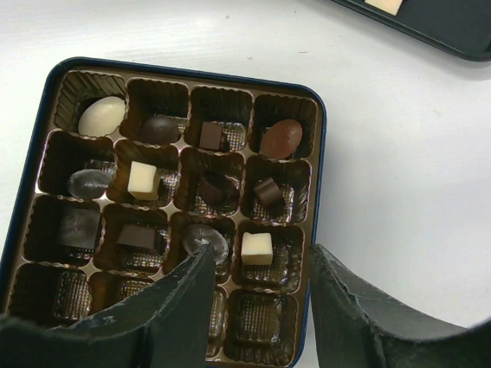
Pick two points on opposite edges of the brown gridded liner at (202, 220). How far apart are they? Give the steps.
True size ≈ 17.7 cm
Endpoints: (30, 198), (313, 235)
Apparent size = √((313 − 30)² + (235 − 198)²) = 285 px
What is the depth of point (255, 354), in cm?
23.4
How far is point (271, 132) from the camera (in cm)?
27.6
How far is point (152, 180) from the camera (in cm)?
25.3
